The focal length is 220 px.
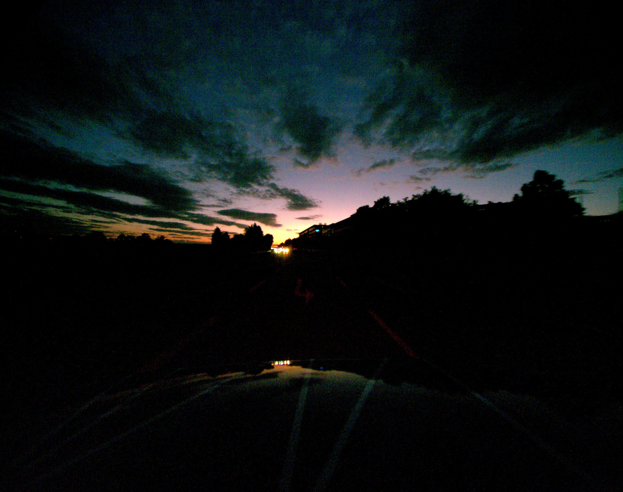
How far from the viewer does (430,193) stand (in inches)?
1269

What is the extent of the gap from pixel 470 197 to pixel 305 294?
88.8 feet

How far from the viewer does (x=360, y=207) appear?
56144mm

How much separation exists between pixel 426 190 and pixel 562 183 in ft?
58.1

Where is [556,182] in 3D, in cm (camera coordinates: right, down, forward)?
(3258, -882, 2927)

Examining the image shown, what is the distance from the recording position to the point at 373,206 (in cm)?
4946

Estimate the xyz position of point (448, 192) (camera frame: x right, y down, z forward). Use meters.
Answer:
(19.74, -8.16, 31.72)

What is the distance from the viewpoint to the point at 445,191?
96.1 feet

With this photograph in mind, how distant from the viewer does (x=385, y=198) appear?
48.6 metres

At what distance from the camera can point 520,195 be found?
3231 cm

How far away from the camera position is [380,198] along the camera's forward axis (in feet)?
160

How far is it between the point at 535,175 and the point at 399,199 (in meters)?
19.0

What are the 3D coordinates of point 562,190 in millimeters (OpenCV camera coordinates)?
(34769, -8019, 30464)

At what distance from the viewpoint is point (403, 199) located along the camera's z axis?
135 ft

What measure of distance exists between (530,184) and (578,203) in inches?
224

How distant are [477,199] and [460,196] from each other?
77.5 inches

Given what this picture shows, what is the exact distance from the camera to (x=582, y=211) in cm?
2657
